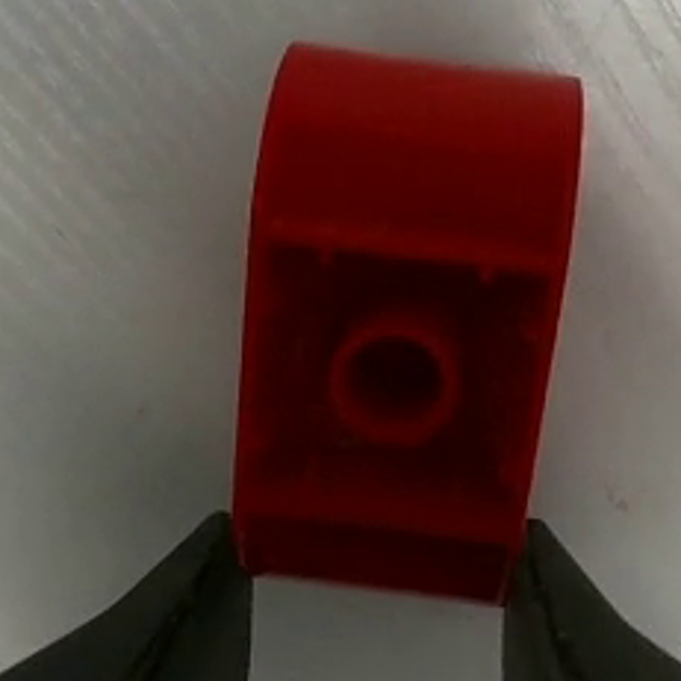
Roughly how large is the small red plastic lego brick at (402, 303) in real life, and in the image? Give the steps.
Actual span ≈ 5.9 cm
Edge pixels: (367, 585), (432, 65)
Apparent span = √((432 − 367)² + (585 − 65)²) = 524 px
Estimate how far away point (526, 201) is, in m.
0.114
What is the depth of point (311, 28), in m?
0.129
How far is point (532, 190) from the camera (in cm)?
11.4
